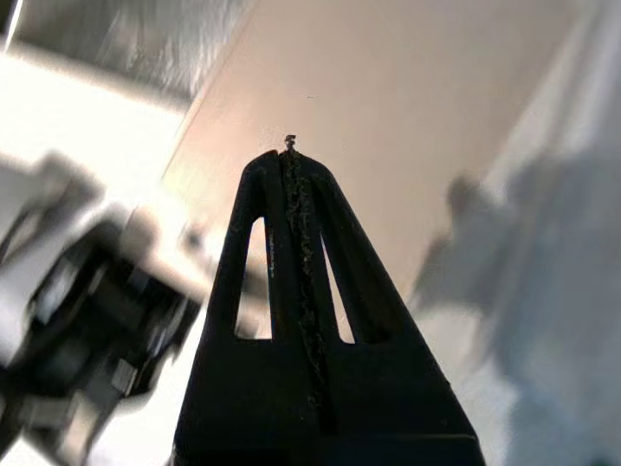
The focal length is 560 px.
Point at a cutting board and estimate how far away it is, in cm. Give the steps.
Location: (390, 55)
Opposite edges: (239, 29), (489, 165)
Size in the image = √((489 - 239)² + (165 - 29)²) = 285 px
Physical size ≈ 24.0 cm
Depth = focal length · physical size / size in the image = 560 · 24.0 / 285 = 47.2 cm
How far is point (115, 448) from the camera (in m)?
1.19
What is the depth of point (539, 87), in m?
0.44
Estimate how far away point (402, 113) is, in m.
0.47
